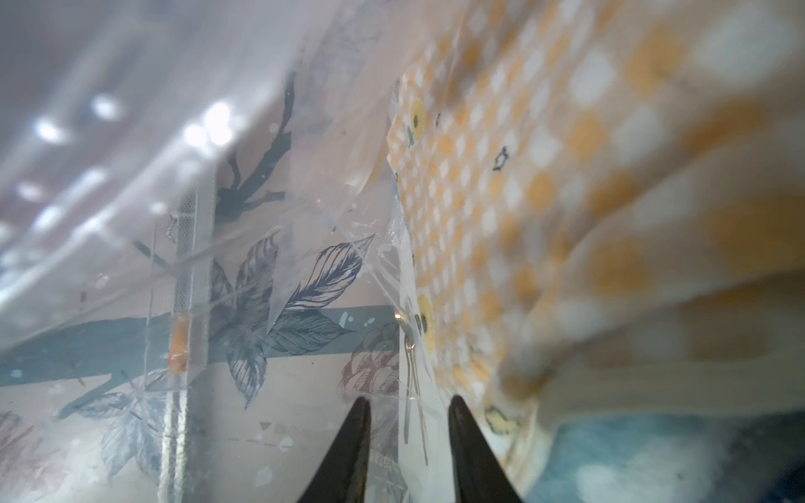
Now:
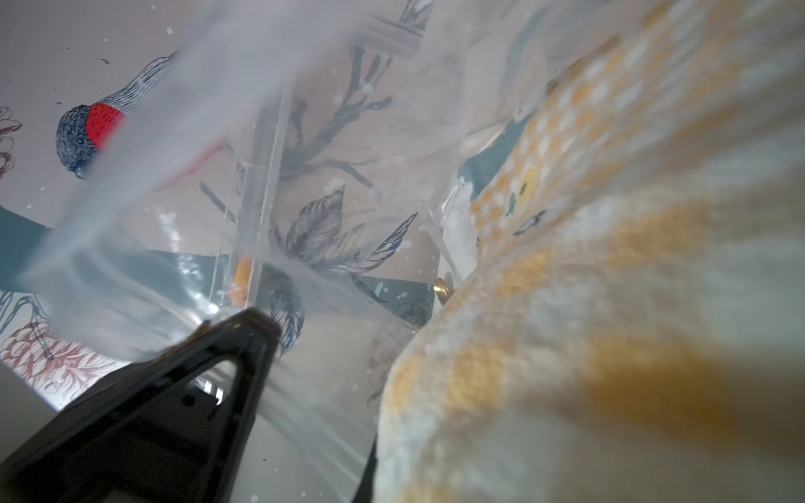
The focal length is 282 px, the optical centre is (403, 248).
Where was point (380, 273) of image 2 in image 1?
[342, 303]
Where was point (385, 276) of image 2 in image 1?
[349, 305]
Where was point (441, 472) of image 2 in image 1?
moved
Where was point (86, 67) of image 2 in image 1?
out of view
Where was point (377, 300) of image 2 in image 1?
[343, 331]
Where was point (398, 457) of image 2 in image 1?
moved
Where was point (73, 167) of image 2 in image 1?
out of view
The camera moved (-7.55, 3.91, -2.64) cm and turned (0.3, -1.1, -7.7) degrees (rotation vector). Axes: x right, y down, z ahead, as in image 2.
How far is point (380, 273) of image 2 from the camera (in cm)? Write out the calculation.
Match in image 1: (342, 303)
Lens distortion: small
Corrected for the turn = (342, 303) rotated by (-0.3, 1.1, 7.7) degrees = (341, 296)
Parallax in x = 341 - 380 = -39 px
Pixels from centre = 341 - 403 = -62 px
Depth = (focal length × move right - pixels from centre × move ahead) / parallax = (282 × (-7.55) - (-62) × (-2.64)) / (-39) = (-2129.1 - 163.68) / (-39) = -2292.78 / (-39) = 58.8 cm
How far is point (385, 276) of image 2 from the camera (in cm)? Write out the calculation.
Match in image 1: (349, 305)
Lens distortion: small
Corrected for the turn = (349, 305) rotated by (-0.3, 1.1, 7.7) degrees = (347, 299)
Parallax in x = 347 - 385 = -38 px
Pixels from centre = 347 - 403 = -56 px
Depth = (focal length × move right - pixels from centre × move ahead) / parallax = (282 × (-7.55) - (-56) × (-2.64)) / (-38) = (-2129.1 - 147.84) / (-38) = -2276.94 / (-38) = 59.9 cm
